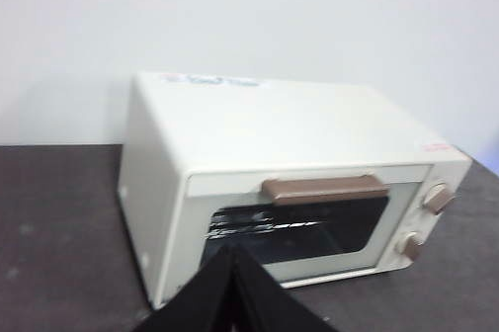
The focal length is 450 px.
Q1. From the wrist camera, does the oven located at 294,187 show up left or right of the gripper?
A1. right

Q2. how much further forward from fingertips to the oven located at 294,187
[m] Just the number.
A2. 0.277

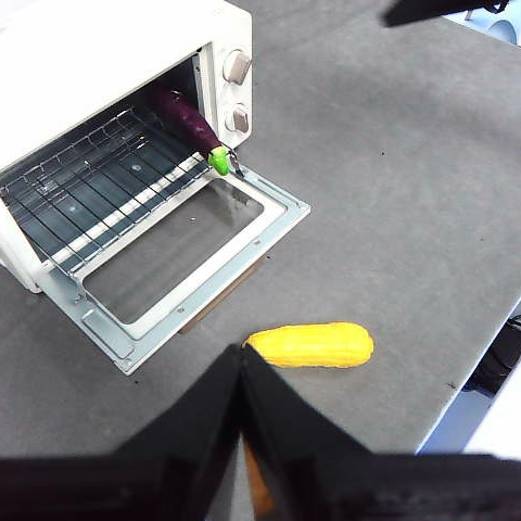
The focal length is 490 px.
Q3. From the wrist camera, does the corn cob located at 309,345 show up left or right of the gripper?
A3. right

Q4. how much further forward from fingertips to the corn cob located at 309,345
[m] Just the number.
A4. 0.330

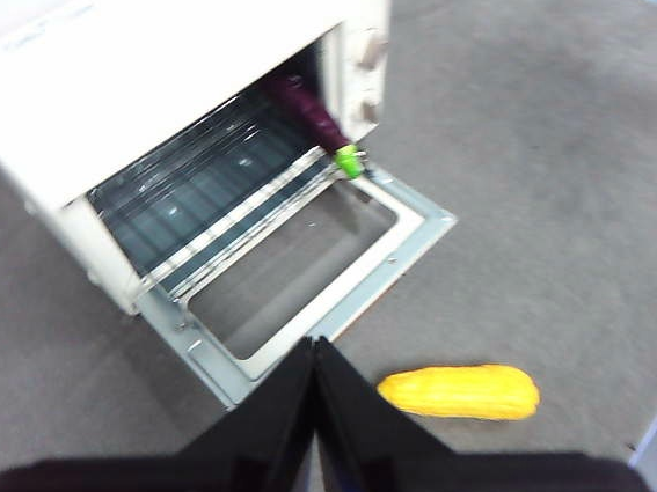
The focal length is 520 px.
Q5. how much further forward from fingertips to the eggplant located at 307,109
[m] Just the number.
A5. 0.431

